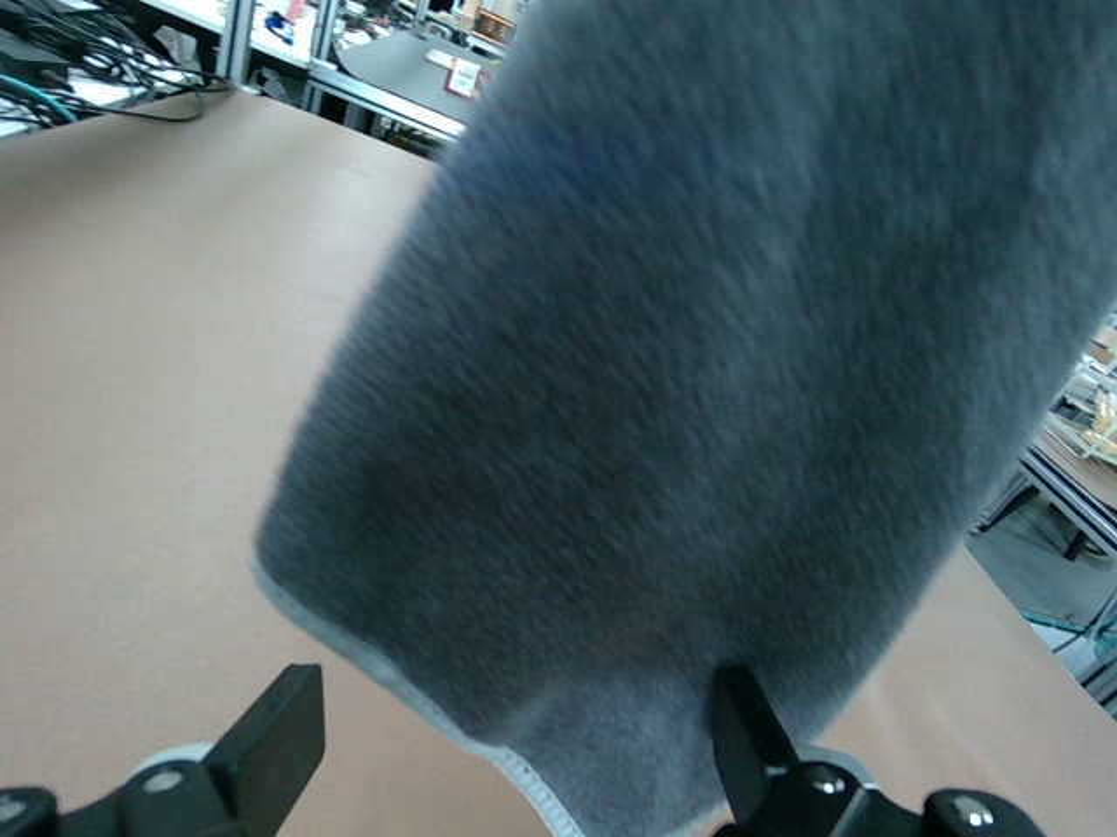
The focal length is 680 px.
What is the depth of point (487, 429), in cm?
12.2
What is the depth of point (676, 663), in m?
0.148
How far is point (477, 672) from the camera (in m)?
0.146
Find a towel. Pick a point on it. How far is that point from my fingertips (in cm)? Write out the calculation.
Where the fingertips would meet: pixel (521, 681), depth ≈ 16.4 cm
Towel: pixel (698, 349), depth ≈ 11.5 cm
Forward = object depth − fingertip depth = 11.5 − 16.4 = -4.9 cm
Right of the fingertips ≈ 3.3 cm
Down from the fingertips ≈ -7.5 cm
Distance = √(forward² + right² + down²) = √((-4.9)² + 3.3² + (-7.5)²) = 9.5 cm
